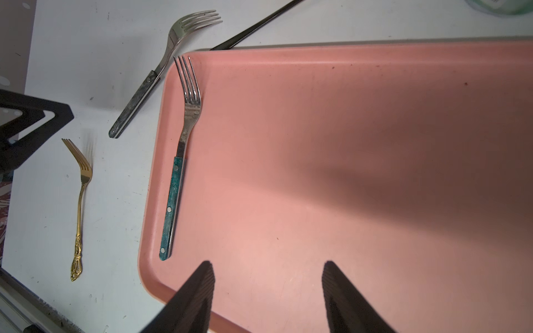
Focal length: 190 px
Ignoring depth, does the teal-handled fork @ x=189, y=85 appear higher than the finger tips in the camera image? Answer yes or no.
Yes
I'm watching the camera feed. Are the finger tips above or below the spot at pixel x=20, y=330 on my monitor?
Above
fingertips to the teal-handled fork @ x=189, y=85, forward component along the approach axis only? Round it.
7 in
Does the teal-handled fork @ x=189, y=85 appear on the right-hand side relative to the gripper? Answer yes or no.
No
